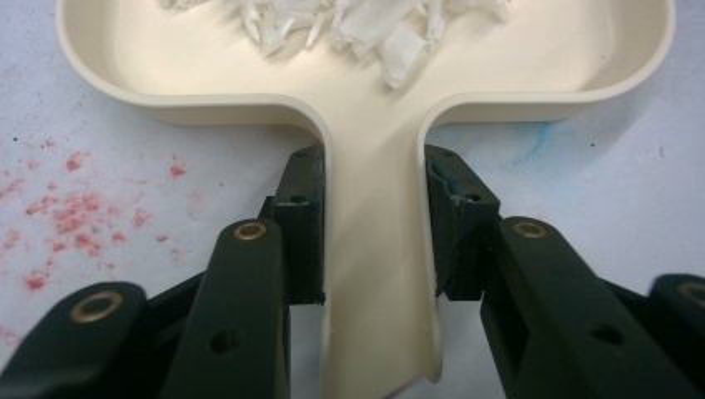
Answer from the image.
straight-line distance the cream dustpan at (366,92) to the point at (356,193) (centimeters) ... 3.1
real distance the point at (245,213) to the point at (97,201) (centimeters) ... 4.6
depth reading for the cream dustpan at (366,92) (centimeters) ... 10.9
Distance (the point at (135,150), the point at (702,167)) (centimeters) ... 17.9
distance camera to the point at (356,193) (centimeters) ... 10.3
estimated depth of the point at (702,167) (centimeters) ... 11.3
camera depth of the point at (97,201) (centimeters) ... 11.0
